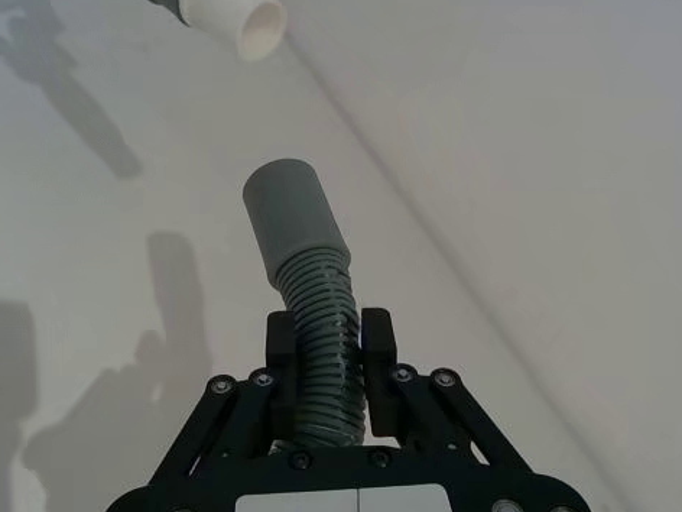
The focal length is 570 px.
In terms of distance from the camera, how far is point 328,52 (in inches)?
23.02

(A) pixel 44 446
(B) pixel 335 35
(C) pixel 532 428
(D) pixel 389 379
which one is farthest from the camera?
(B) pixel 335 35

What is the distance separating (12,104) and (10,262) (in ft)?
0.306

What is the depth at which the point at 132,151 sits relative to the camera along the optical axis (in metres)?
0.311

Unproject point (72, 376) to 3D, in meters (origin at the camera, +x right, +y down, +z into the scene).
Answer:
(-0.111, 0.050, 0.227)

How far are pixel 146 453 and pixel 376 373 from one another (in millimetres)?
130

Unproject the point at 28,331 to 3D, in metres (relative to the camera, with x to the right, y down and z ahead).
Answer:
(-0.128, 0.031, 0.224)

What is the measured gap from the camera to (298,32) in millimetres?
595

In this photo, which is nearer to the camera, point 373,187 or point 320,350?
point 320,350

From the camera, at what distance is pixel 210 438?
135mm

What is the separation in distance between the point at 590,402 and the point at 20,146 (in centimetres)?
50.2

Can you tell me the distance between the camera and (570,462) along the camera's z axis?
455 mm

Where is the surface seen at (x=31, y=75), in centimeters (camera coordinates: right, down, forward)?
(-16.6, -9.7, 29.4)

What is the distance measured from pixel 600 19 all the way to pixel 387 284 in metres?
0.259

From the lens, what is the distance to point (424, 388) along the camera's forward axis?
146 mm

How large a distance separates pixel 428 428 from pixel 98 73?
294 millimetres

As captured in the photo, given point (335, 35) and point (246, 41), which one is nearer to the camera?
point (246, 41)

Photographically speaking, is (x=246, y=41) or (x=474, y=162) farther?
(x=474, y=162)

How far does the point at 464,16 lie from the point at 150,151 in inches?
12.73

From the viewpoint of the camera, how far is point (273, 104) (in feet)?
1.404

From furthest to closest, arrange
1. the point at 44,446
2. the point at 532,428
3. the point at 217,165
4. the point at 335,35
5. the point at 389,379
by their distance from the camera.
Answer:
the point at 335,35
the point at 532,428
the point at 217,165
the point at 44,446
the point at 389,379

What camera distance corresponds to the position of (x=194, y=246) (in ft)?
0.994

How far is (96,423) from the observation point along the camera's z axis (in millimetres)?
224
